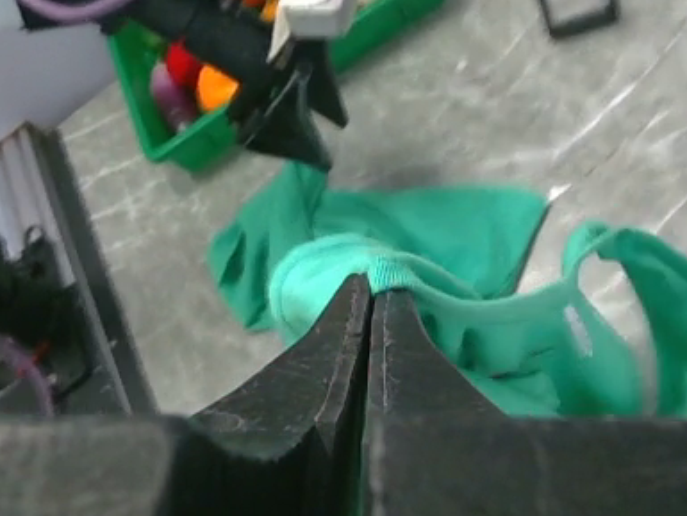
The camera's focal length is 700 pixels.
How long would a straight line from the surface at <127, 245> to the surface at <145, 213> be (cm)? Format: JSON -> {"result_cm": 4.0}
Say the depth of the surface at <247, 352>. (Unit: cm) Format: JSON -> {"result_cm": 67.0}
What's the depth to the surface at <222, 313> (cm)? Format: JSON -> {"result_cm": 69.9}
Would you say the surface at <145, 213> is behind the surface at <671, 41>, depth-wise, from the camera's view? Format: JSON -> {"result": true}
